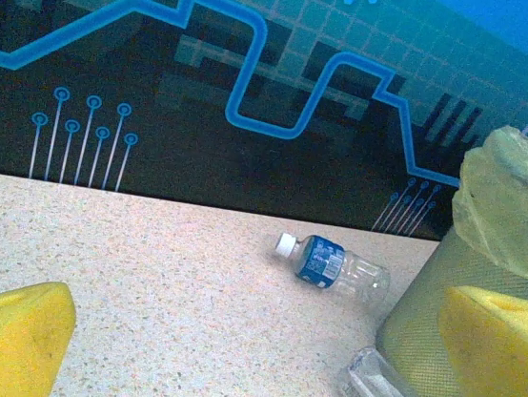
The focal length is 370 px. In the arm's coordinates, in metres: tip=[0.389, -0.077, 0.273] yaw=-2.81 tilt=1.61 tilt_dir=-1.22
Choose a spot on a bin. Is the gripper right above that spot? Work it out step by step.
Bin: at (507, 216)
Going straight down, the gripper lands: below the picture
Offset right in the picture ≈ 0.243 m
Offset up in the picture ≈ 0.208 m
Picture right, in the arm's axes = (cos(yaw), sin(yaw)) = (cos(-2.81), sin(-2.81)) = (-0.946, -0.326)
Picture up, in the arm's axes = (-sin(yaw), cos(yaw)) = (0.326, -0.946)
Move = offset right * picture right + offset up * picture up = 0.243 * (-0.946, -0.326) + 0.208 * (0.326, -0.946) = (-0.162, -0.276) m
New position = tip + move = (0.389, -0.077) + (-0.162, -0.276) = (0.227, -0.353) m
Length of the move = sqrt((-0.162)^2 + (-0.276)^2) = 0.320 m
Lined up (within 0.02 m)? 0.320 >= 0.02, so no
